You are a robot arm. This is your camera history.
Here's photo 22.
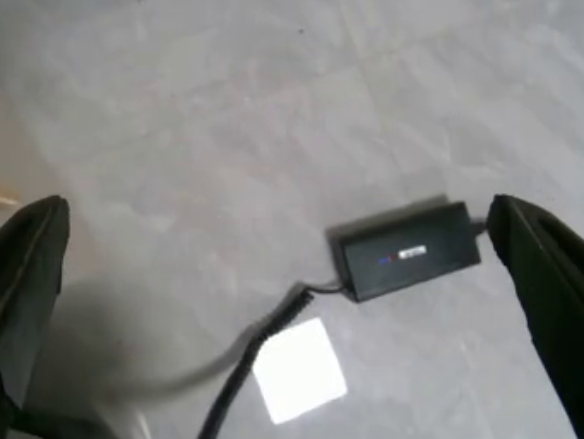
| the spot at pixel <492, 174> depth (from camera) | 868mm |
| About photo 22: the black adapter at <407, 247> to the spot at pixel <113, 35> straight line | 512mm |
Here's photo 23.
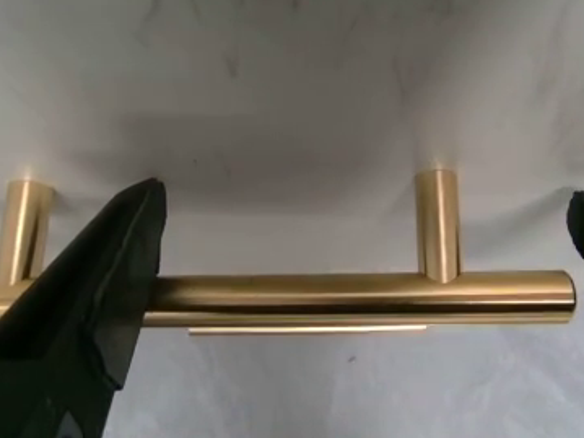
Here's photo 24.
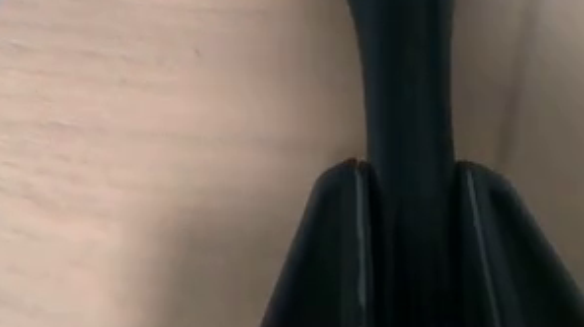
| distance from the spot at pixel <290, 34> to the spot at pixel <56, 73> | 55mm |
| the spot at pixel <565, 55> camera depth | 143mm |
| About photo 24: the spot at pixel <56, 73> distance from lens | 158mm |
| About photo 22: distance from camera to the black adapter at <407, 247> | 821mm |
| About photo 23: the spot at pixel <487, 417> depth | 464mm |
